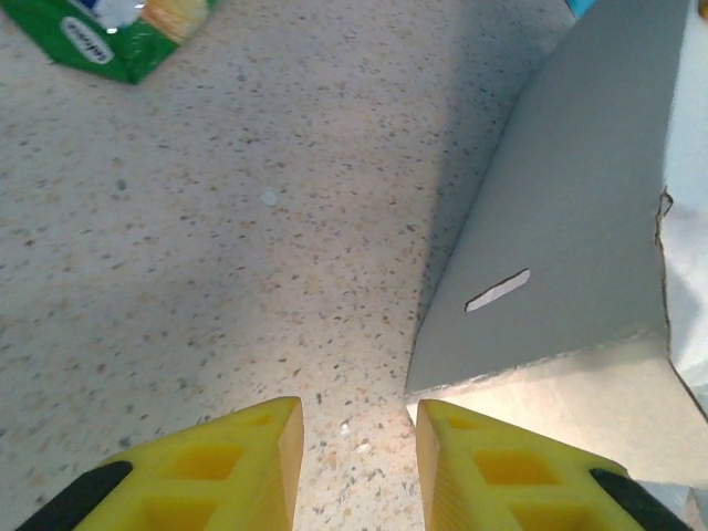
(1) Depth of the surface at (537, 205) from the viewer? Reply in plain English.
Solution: The surface at (537, 205) lies at roughly 15.2 cm from the camera.
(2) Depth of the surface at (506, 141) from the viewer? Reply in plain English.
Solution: The surface at (506, 141) lies at roughly 25.0 cm from the camera.
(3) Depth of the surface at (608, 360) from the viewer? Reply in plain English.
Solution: The surface at (608, 360) lies at roughly 8.8 cm from the camera.
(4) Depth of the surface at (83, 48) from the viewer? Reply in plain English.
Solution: The surface at (83, 48) lies at roughly 19.7 cm from the camera.
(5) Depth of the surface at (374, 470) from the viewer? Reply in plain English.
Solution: The surface at (374, 470) lies at roughly 17.6 cm from the camera.
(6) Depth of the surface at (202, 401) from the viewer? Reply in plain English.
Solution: The surface at (202, 401) lies at roughly 16.5 cm from the camera.
